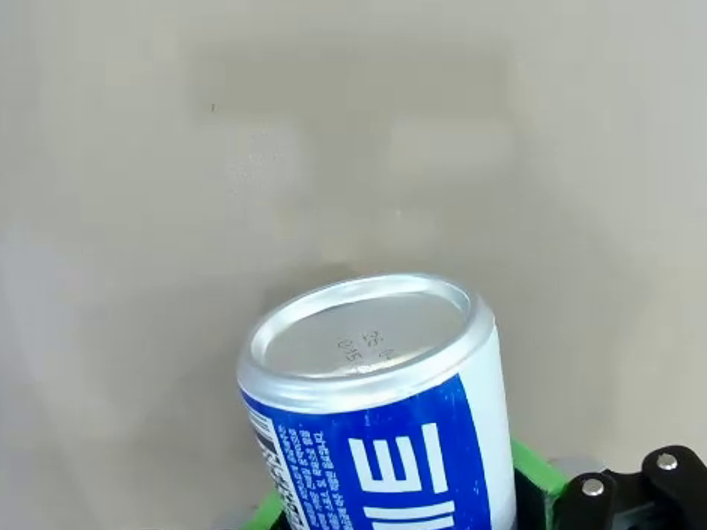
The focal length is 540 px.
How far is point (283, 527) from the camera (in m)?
0.11
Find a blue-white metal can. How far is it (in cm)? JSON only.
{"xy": [372, 381], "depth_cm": 8.6}
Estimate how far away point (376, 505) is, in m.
0.09
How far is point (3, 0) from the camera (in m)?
0.11
